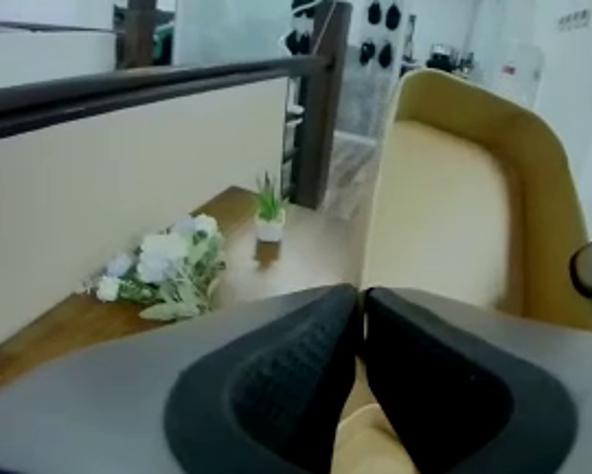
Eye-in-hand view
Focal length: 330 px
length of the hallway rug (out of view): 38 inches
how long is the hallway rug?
the hallway rug is 38 inches long.

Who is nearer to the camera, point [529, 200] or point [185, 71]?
point [529, 200]

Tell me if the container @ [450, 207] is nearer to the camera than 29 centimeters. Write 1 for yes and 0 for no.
1

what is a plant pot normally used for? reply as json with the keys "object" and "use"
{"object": "plant pot", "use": "holding a plant and its soil"}

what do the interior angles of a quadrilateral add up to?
360 degrees

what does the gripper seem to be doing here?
handling a yellowish bin-like object

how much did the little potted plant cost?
can't tell from the photo

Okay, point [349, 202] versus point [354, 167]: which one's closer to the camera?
point [349, 202]

